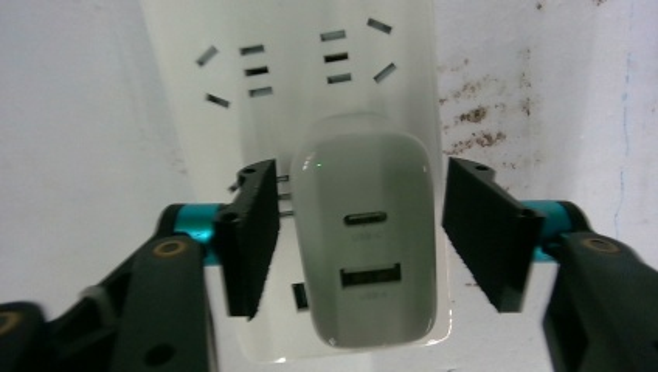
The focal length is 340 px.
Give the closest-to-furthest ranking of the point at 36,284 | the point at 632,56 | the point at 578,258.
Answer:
the point at 578,258 → the point at 632,56 → the point at 36,284

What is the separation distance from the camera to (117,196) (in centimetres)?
14.9

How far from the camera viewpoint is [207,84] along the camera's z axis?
10.7 cm

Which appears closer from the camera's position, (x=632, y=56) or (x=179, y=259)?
(x=179, y=259)

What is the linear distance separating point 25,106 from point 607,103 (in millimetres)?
237

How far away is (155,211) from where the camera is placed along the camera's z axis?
15.1 cm

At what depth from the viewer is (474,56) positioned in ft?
0.426

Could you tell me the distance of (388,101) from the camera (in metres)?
0.107

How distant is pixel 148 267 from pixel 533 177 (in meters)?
0.146

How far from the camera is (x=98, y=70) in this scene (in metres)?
0.134

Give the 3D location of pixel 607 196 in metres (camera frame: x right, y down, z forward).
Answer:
(0.120, 0.005, 0.145)

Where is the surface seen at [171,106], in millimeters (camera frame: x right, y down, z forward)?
(-51, -26, 109)

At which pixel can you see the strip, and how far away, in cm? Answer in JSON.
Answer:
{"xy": [287, 47], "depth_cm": 10.3}

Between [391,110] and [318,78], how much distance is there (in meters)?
0.025

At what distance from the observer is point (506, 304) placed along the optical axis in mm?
75

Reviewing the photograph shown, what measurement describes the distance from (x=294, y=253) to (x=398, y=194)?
0.180 ft

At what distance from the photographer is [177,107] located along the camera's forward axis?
0.358 ft

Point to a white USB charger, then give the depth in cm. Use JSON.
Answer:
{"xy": [362, 233], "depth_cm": 8.6}

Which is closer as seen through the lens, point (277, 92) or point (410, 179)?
point (410, 179)
